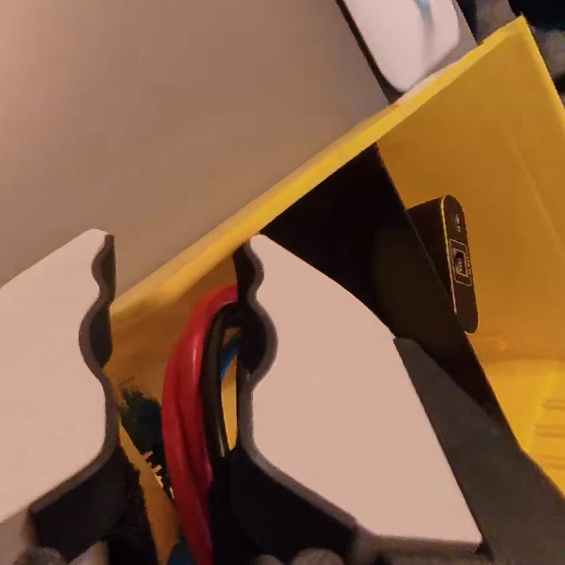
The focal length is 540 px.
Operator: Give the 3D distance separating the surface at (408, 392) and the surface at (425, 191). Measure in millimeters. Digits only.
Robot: 284
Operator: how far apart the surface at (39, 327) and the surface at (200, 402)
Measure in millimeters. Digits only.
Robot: 63
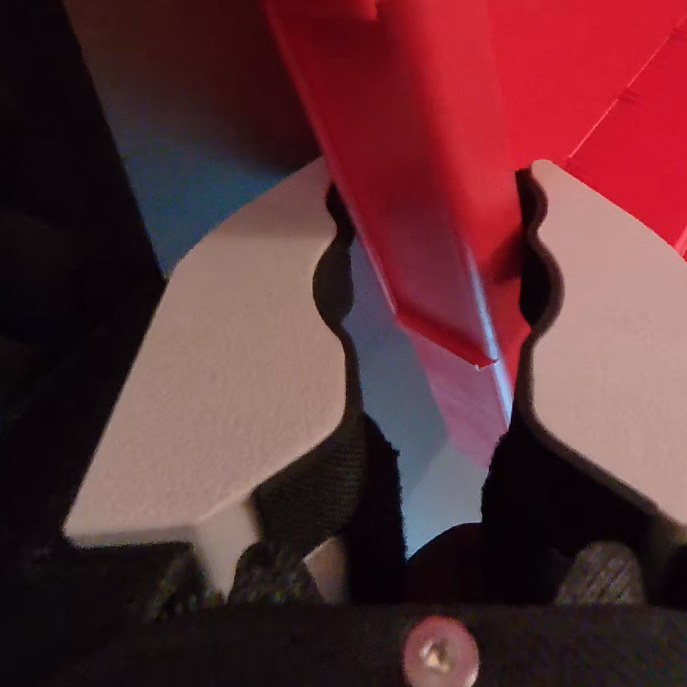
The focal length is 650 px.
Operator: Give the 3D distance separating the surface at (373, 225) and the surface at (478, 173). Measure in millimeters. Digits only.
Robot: 23
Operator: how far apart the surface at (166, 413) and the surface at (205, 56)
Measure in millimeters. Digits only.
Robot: 63
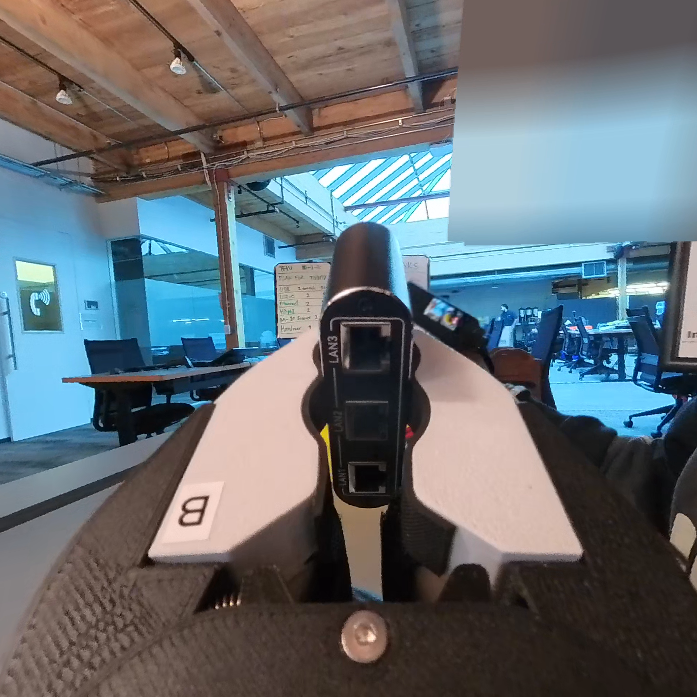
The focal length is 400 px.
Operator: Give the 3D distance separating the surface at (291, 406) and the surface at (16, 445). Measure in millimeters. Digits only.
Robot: 5415
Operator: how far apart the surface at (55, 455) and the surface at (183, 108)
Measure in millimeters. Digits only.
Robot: 3694
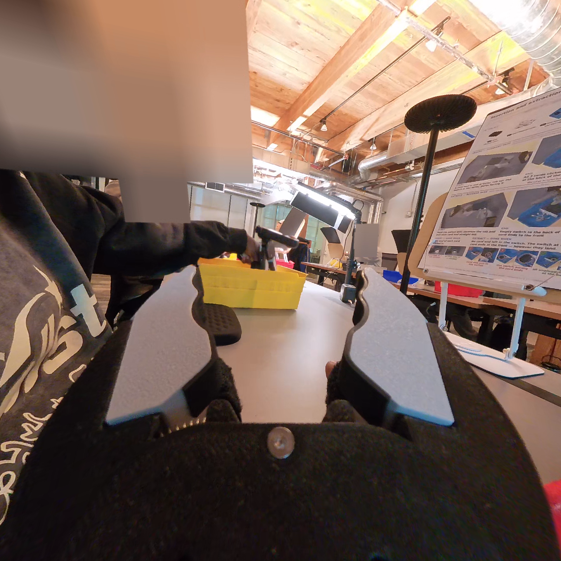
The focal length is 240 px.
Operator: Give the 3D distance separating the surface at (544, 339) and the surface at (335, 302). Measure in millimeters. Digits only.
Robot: 2330
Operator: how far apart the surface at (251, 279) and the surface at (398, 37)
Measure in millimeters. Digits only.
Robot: 3777
